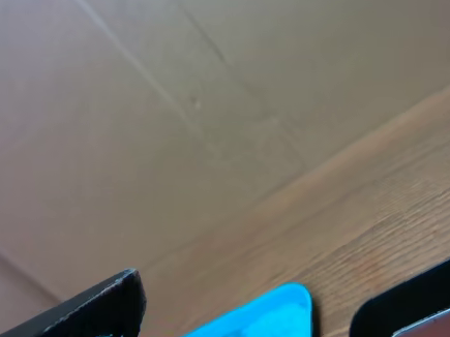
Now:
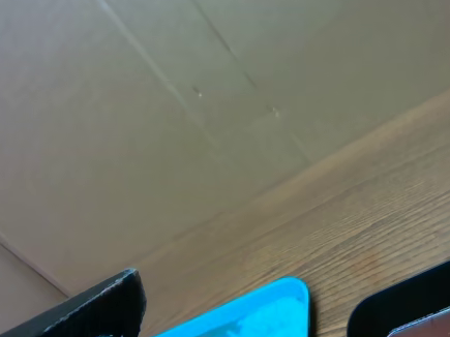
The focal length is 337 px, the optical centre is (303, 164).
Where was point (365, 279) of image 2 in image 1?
[367, 282]
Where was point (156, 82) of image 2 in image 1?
[153, 94]
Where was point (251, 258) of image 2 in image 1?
[254, 266]
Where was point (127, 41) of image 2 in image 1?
[123, 55]
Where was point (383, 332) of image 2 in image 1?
[385, 334]
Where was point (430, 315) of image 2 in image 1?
[433, 315]
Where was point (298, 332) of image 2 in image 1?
out of view
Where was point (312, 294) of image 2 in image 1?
[315, 299]
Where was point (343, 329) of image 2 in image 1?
[346, 333]
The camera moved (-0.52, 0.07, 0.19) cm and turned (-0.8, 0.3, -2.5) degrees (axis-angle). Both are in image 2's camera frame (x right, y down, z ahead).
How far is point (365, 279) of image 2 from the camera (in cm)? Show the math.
Same point in image 1: (367, 282)
Lens distortion: small
Without the rotation = (367, 282) rotated by (0.8, -0.3, 2.5) degrees = (360, 279)
Parallax in x = 360 − 365 = -5 px, too small to triangulate
Depth ≈ 34.2 cm
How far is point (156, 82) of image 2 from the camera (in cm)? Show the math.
Same point in image 1: (153, 94)
Lens distortion: small
Without the rotation = (153, 94) rotated by (0.8, -0.3, 2.5) degrees = (154, 82)
Parallax in x = 154 − 156 = -2 px, too small to triangulate
Depth ≈ 62.6 cm
